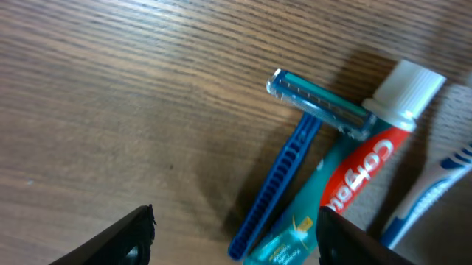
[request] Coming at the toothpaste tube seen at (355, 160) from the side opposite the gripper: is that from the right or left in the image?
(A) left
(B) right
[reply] (B) right
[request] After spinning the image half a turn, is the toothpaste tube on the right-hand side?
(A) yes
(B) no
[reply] (B) no
